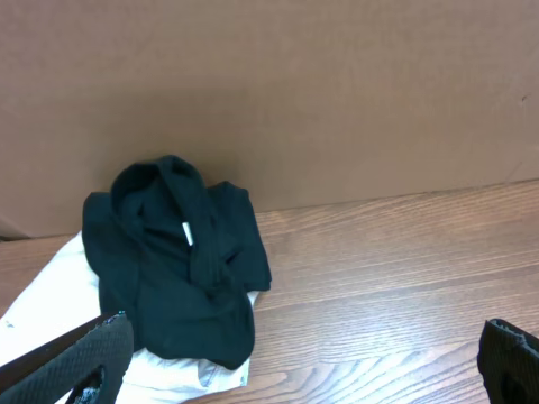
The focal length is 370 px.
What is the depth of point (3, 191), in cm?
46.3
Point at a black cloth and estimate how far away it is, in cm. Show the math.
Location: (177, 284)
Edge pixels: (150, 163), (205, 358)
Size in pixels = √((205 - 150)² + (358 - 163)²) = 203 px
True size ≈ 23.1 cm
Distance = focal length · true size / size in pixels = 370 · 23.1 / 203 = 42.1 cm
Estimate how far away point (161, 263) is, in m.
0.397
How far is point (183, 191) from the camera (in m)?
0.410
